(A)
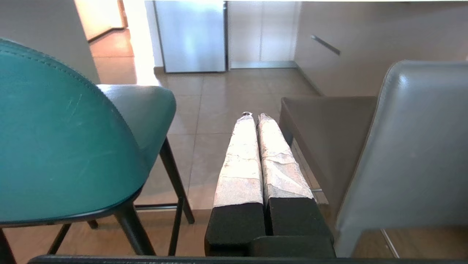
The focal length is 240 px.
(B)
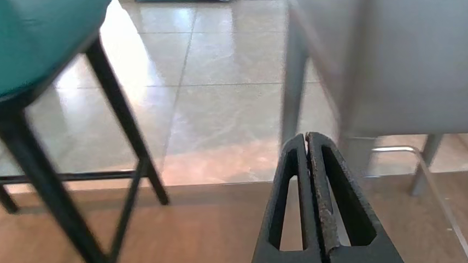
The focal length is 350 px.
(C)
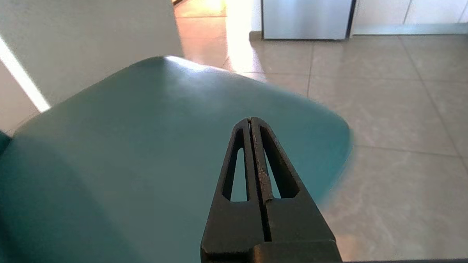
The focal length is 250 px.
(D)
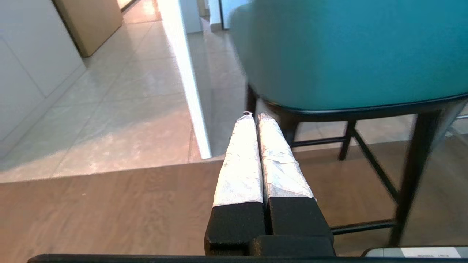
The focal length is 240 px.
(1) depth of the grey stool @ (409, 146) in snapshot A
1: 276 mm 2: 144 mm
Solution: 1
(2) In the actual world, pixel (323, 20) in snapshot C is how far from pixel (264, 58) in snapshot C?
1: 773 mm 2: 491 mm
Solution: 2
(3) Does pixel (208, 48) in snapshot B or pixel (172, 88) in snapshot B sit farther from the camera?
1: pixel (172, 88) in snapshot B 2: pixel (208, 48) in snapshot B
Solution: 2
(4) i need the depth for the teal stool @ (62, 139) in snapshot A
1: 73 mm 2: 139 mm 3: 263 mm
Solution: 3
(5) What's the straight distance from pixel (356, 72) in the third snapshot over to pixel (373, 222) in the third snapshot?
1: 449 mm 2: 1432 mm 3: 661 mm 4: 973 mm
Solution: 4
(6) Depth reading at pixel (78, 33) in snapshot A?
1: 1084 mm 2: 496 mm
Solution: 1
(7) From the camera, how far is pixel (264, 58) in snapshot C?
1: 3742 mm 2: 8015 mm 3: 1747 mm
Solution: 3
